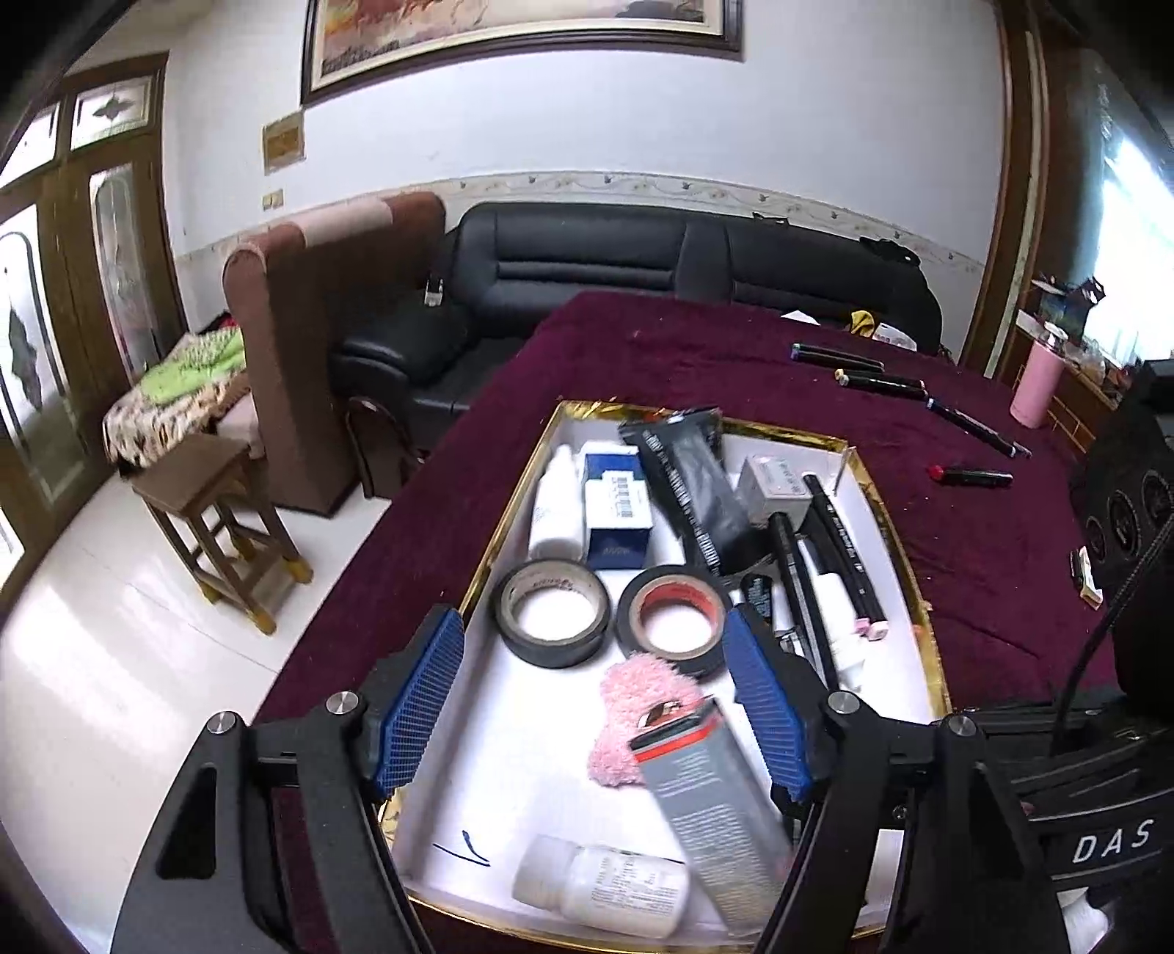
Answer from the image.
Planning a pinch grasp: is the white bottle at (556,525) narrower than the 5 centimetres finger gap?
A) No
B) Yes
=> B
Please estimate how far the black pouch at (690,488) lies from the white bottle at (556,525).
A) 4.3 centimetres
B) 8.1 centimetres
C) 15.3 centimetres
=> B
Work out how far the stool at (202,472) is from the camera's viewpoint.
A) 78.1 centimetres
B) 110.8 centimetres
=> A
